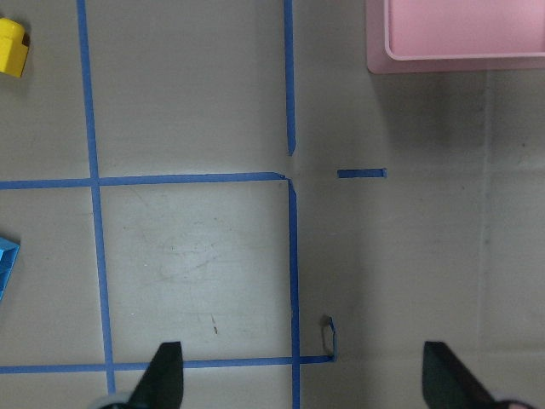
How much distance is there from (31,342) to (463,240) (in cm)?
56.5

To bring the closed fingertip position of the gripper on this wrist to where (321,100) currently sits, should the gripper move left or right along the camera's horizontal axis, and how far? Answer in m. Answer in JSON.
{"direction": "right", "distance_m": 0.042}

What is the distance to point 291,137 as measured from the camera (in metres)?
0.477

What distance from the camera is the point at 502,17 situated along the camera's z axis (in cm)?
46.3

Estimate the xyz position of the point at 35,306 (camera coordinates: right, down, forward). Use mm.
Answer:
(-304, 130, 496)

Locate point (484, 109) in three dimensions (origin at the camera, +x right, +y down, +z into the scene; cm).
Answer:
(25.3, -11.5, 47.8)

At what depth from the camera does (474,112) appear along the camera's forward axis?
1.568ft

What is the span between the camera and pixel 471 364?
51.9 centimetres

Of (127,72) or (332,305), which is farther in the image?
(332,305)

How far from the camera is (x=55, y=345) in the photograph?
1.649 feet

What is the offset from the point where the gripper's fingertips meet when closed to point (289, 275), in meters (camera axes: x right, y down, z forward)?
(0.004, 0.032, 0.337)

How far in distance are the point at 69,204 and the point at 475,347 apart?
54.9 cm

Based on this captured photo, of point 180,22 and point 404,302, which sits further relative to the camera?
point 404,302

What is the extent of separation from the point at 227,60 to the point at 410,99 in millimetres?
223

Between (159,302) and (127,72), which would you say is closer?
(127,72)

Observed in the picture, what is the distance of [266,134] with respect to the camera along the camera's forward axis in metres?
0.476

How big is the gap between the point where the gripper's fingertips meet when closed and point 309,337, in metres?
0.368

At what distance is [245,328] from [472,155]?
1.170 ft

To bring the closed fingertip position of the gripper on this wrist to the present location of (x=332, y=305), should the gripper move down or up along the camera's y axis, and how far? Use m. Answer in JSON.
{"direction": "down", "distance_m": 0.072}

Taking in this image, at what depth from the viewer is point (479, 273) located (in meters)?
0.503

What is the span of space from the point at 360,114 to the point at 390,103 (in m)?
0.038

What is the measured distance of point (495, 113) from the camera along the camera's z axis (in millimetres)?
479

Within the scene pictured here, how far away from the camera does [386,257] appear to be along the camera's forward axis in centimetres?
49.8

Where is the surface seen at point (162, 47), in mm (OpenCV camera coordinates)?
(-134, -183, 461)

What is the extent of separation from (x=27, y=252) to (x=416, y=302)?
1.621ft
